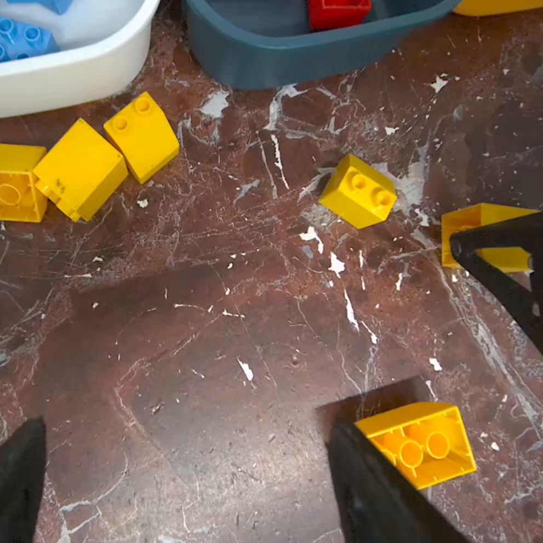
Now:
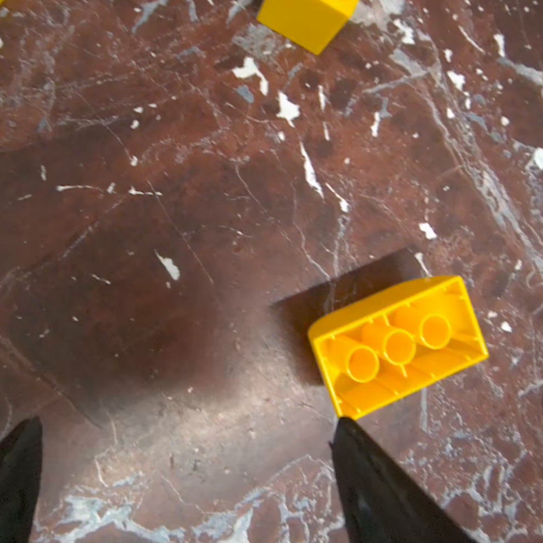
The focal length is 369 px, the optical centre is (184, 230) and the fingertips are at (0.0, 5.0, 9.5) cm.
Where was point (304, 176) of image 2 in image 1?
[346, 314]
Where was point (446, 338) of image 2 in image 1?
[446, 451]
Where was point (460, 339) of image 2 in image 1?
[457, 453]
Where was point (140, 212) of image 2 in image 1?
[229, 328]
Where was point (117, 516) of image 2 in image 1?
out of view
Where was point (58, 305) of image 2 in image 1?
[167, 389]
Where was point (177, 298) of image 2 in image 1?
[249, 394]
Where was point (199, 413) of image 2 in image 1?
[260, 484]
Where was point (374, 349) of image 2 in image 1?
[392, 452]
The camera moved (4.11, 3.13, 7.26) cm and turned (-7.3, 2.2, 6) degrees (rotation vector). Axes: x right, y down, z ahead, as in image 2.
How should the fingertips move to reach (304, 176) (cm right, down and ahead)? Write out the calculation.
Same point in image 1: (346, 314)
Lens distortion: small, but non-square pixels can throw off triangulation
Depth ≈ 16.3 cm
Right of the camera ≈ 5.3 cm
Down from the camera ≈ -2.2 cm
Offset = (right, down, depth) − fingertips = (5.3, -2.2, 16.3) − (0.0, 5.0, 9.5) = (5.3, -7.2, 6.8) cm
Is that point where the fingertips would close? no
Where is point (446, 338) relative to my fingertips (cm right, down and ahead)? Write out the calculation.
Same point in image 1: (446, 451)
Lens distortion: small, but non-square pixels can throw off triangulation
Depth ≈ 14.4 cm
Right of the camera ≈ 10.2 cm
Down from the camera ≈ 3.9 cm
Offset = (right, down, depth) − fingertips = (10.2, 3.9, 14.4) − (0.0, 5.0, 9.5) = (10.2, -1.1, 4.9) cm
Is that point where the fingertips would close? no
